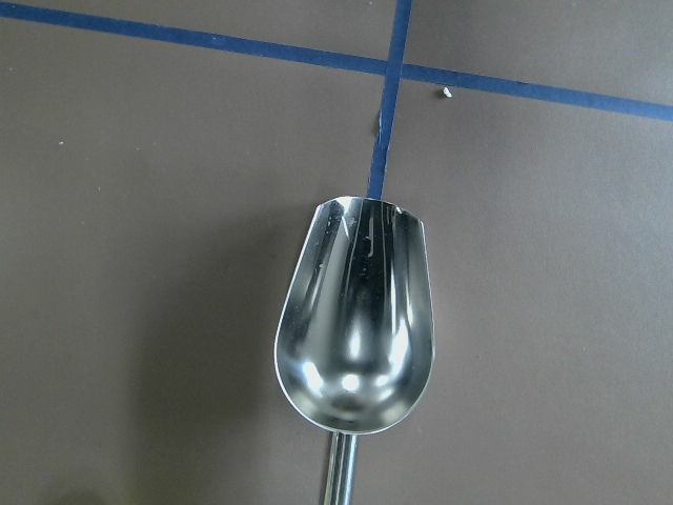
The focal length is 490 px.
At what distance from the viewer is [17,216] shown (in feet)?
1.080

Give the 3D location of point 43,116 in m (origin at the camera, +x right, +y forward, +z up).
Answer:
(-0.199, 0.328, 0.091)

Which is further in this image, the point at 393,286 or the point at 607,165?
the point at 607,165

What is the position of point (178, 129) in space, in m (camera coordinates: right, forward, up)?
(-0.108, 0.329, 0.082)

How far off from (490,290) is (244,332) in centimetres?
17.2

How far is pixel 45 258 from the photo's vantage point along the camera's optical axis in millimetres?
330

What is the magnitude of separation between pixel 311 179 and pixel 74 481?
265 mm

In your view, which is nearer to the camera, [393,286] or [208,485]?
[393,286]

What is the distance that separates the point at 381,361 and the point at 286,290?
0.262 feet

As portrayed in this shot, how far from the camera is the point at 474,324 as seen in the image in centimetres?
33.6

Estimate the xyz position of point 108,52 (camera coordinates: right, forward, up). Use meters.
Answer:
(-0.154, 0.327, 0.134)

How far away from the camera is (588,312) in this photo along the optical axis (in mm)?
337

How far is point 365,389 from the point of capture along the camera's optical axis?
1.013ft

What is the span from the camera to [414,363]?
0.308 m

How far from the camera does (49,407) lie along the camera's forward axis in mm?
333

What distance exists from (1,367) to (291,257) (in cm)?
21.3

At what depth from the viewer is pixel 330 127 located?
331 millimetres

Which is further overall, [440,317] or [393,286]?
[440,317]

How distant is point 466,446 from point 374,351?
4.02 inches

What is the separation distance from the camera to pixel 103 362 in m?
0.332

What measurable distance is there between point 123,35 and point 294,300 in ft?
0.700
